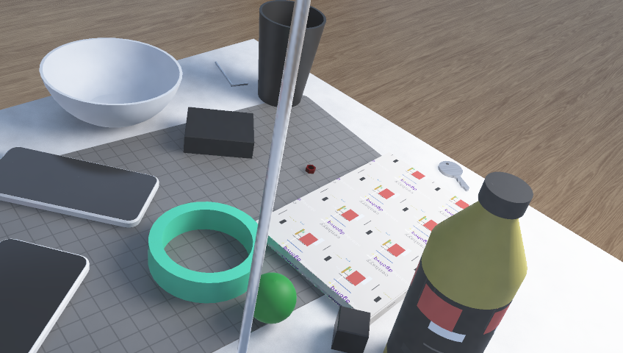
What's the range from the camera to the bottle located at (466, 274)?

381 mm.

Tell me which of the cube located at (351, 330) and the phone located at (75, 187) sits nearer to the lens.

The cube.

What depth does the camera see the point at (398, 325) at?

450 mm.

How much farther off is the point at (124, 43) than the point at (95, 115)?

99 mm.

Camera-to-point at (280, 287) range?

470 mm.

